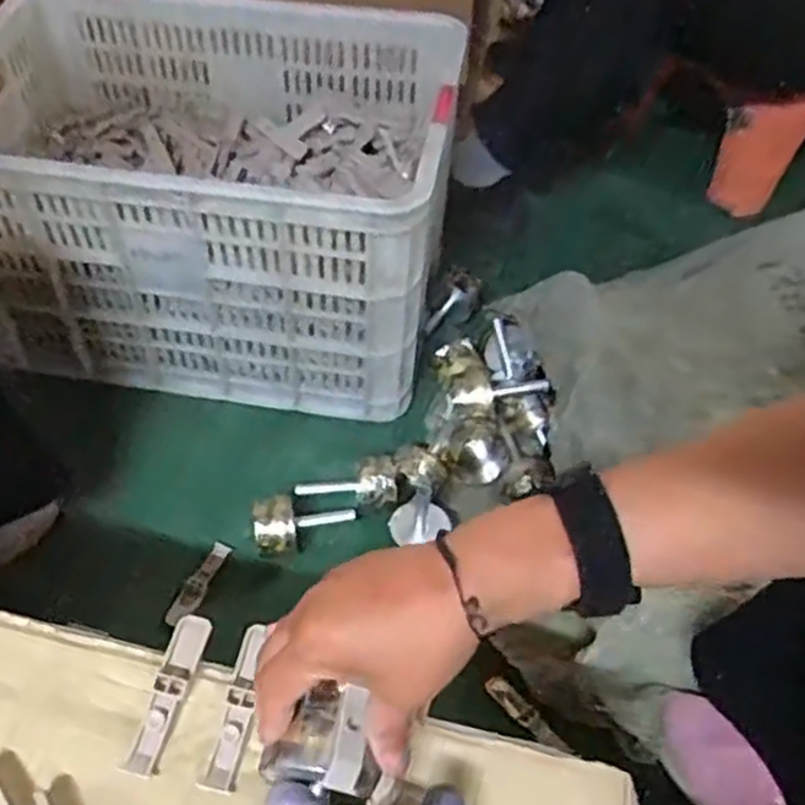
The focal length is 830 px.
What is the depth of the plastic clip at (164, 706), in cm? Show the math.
Edges: (200, 615), (136, 775)
Actual size ≈ 10.2 cm
Apparent size = √((200 - 136)² + (775 - 615)²) = 172 px
Distance = focal length × actual size / apparent size = 830 × 10.2 / 172 = 49.2 cm
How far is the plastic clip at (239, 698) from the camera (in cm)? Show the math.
Edges: (264, 625), (216, 791)
Actual size ≈ 10.1 cm
Apparent size = √((264 - 216)² + (791 - 625)²) = 173 px
Distance = focal length × actual size / apparent size = 830 × 10.1 / 173 = 48.5 cm
